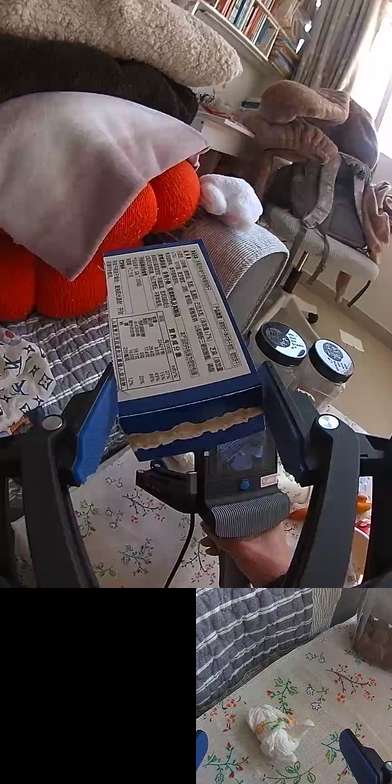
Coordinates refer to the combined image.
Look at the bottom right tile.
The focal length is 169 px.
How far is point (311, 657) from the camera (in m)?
0.19
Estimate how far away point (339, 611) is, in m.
0.23
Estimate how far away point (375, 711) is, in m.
0.16
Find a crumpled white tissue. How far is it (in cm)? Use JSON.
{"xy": [275, 734], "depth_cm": 12.5}
